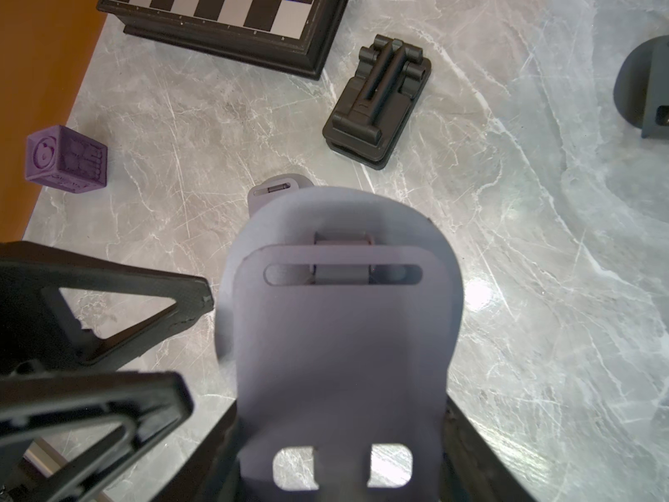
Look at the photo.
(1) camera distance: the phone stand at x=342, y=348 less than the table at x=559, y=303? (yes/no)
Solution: Yes.
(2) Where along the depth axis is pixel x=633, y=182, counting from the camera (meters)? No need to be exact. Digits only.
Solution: 0.23
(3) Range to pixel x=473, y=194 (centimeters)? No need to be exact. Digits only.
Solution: 26
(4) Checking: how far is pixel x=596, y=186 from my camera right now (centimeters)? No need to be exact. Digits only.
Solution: 24
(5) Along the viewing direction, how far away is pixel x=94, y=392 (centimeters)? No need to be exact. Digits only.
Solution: 7
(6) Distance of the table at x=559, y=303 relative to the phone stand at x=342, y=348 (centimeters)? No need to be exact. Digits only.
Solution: 25
